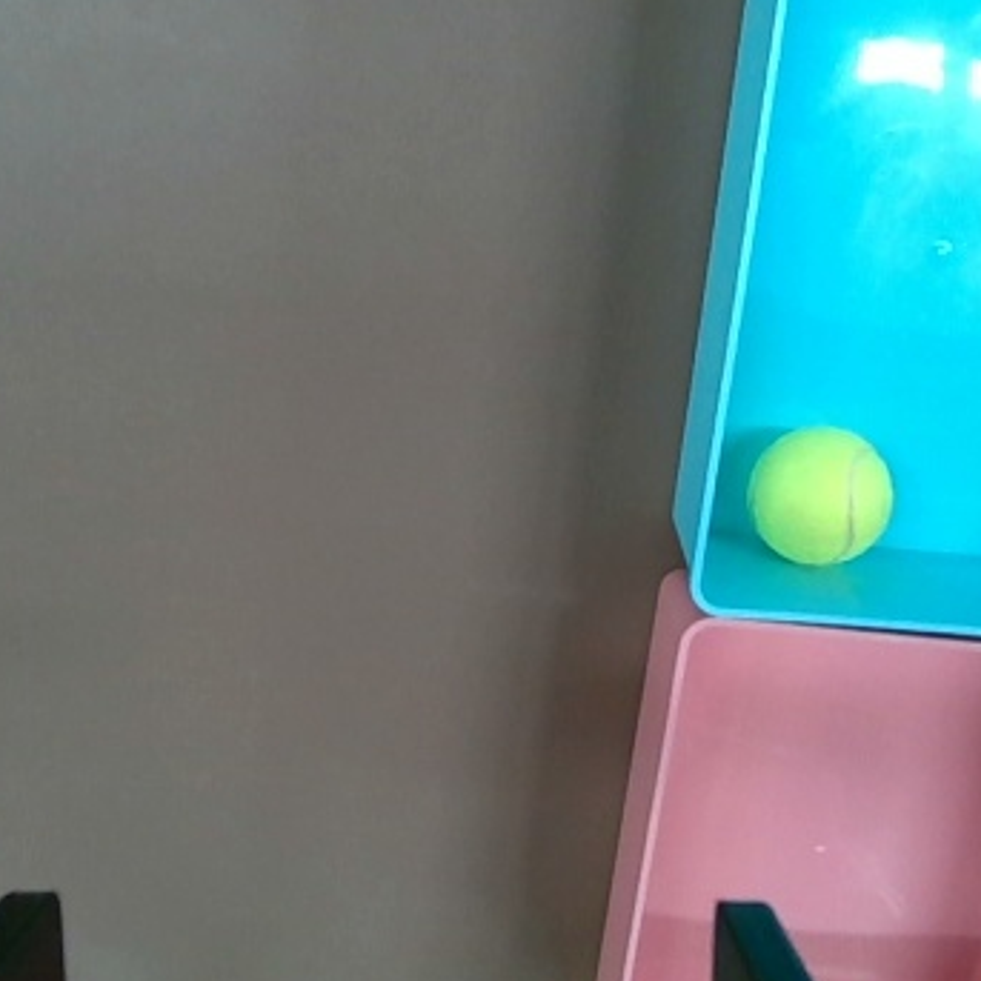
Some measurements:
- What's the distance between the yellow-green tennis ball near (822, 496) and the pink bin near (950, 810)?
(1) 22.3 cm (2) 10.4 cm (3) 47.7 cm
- 1
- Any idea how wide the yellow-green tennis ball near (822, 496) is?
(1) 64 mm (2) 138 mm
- 1
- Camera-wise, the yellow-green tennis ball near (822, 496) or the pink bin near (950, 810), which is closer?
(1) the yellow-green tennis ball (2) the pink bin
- 1
